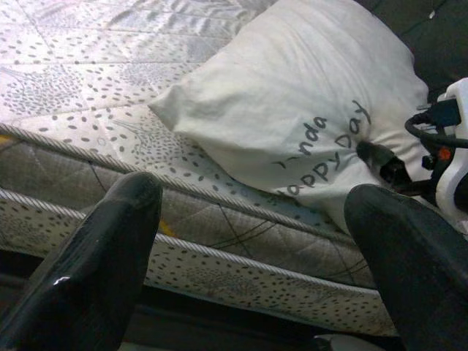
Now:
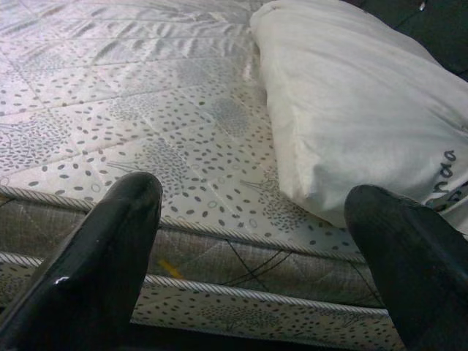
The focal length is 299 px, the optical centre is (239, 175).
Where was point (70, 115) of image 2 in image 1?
[82, 73]
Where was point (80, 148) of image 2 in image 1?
[89, 104]
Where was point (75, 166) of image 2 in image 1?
[84, 119]
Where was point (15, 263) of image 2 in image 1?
[19, 202]
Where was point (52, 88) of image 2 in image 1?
[66, 45]
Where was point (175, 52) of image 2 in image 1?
[188, 28]
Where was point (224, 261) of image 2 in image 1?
[214, 223]
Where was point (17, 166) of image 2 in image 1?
[29, 112]
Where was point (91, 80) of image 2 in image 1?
[104, 43]
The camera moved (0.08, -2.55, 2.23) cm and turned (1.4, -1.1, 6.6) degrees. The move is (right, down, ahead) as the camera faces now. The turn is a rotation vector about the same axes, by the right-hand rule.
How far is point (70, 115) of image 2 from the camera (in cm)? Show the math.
Match in image 1: (82, 73)
Lens distortion: small
Corrected for the turn = (82, 73) rotated by (-1.4, 1.1, -6.6) degrees = (80, 100)
Shift in y = 100 - 115 = -15 px
Pixels from centre = 100 - 175 = -75 px
Depth = (focal length × move down - pixels from centre × move ahead) / shift = (299 × (-2.55) - (-75) × 2.23) / (-15) = (-762.45 - (-167.25)) / (-15) = -595.2 / (-15) = 39.7 cm
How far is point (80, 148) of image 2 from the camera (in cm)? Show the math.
Match in image 1: (89, 104)
Lens distortion: small
Corrected for the turn = (89, 104) rotated by (-1.4, 1.1, -6.6) degrees = (90, 129)
Shift in y = 129 - 148 = -19 px
Pixels from centre = 129 - 175 = -46 px
Depth = (focal length × move down - pixels from centre × move ahead) / shift = (299 × (-2.55) - (-46) × 2.23) / (-19) = (-762.45 - (-102.58)) / (-19) = -659.87 / (-19) = 34.7 cm
